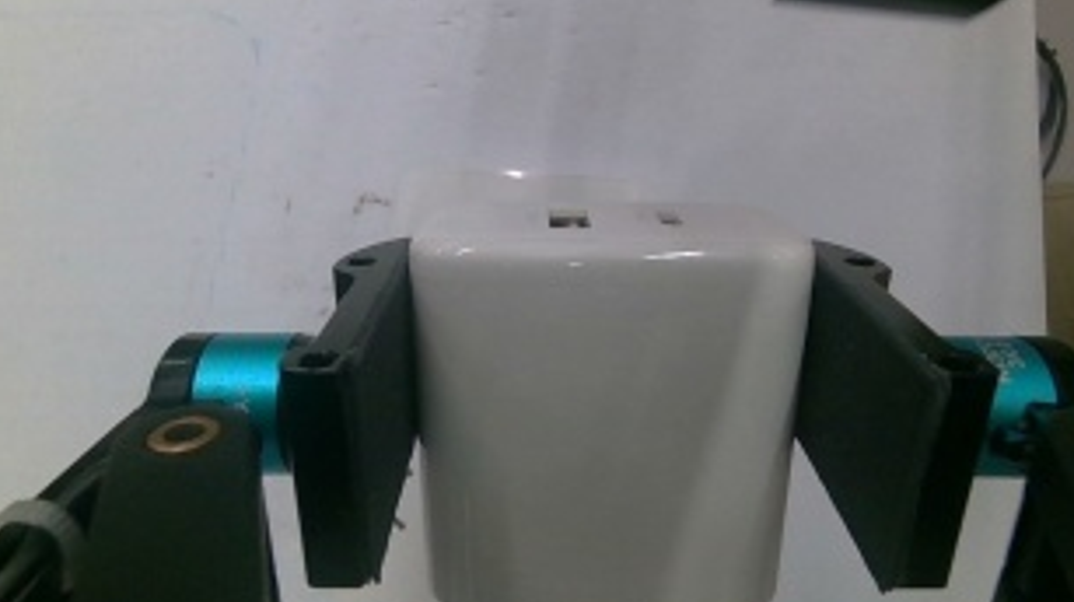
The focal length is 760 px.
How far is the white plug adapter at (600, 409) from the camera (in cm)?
10.5
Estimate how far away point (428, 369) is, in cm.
10.2
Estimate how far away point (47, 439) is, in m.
0.30
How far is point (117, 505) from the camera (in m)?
0.06
